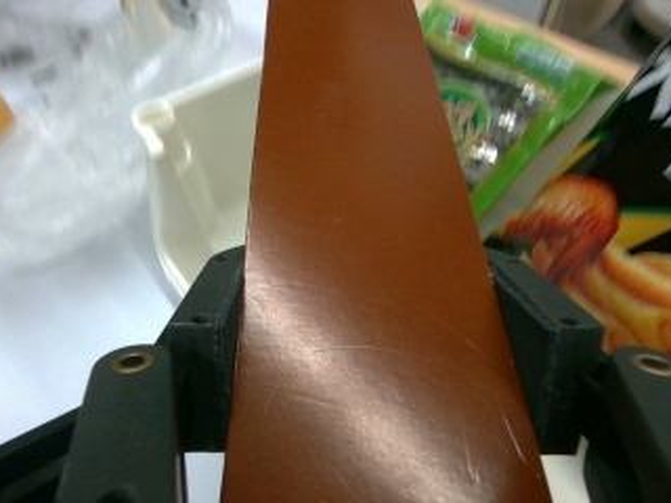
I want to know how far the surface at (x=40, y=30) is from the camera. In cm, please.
38.0 cm

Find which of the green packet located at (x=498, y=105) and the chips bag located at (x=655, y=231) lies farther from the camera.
the green packet

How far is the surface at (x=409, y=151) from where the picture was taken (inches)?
4.6 in

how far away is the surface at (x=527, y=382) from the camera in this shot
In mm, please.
76 mm

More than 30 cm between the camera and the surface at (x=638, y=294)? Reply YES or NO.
NO

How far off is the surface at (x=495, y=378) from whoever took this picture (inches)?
3.0 in

